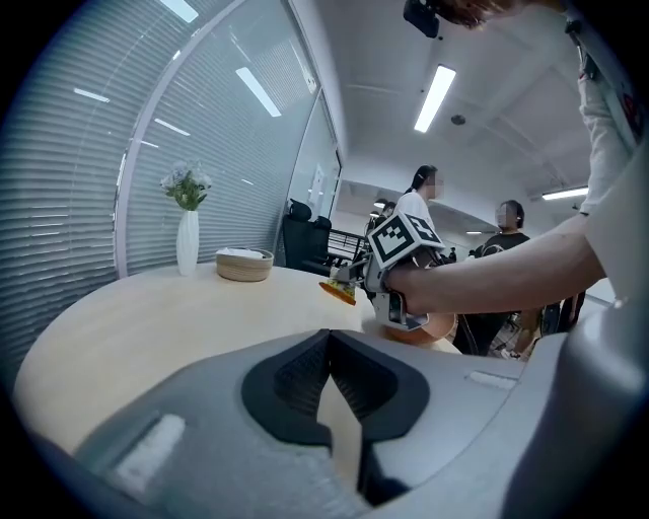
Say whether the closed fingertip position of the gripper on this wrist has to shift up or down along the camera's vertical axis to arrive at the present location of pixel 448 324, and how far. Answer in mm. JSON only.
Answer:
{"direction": "down", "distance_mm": 131}

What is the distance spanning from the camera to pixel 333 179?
2.88 metres

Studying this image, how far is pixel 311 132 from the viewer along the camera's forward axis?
1302 mm

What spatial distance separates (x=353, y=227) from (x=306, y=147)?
2692mm

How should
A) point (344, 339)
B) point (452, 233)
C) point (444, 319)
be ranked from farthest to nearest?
point (452, 233) > point (444, 319) > point (344, 339)

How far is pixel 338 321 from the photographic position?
394 millimetres

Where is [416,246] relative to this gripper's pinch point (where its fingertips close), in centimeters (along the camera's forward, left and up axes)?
(6.2, -10.2, 6.5)

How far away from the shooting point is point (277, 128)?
32.78 inches

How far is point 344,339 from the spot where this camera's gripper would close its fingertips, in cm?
1.9

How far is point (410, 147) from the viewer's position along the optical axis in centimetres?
267.2

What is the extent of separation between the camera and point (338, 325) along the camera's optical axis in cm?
37.6

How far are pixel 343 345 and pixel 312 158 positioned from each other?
1853 mm

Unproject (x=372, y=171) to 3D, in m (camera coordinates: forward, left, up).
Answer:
(3.060, -1.017, 1.866)

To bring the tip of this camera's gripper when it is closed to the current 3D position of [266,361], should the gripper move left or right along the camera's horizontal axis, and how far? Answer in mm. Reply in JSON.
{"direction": "left", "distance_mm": 38}

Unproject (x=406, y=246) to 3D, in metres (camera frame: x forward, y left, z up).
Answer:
(0.182, -0.101, 0.012)

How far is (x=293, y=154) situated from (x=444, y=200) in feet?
11.05

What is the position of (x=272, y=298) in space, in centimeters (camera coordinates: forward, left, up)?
(44.0, 16.4, -12.9)

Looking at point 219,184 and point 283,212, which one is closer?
point 219,184

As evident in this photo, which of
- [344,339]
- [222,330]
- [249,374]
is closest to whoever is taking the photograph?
[249,374]

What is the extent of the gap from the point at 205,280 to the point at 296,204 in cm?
104.6

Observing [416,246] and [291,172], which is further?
[291,172]

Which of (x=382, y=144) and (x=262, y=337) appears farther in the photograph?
(x=382, y=144)

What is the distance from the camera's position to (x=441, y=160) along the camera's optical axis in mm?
2557

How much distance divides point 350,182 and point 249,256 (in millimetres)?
3443

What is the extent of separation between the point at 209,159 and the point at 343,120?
2.55m

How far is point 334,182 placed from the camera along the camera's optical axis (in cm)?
303.3

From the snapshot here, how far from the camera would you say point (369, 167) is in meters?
3.06
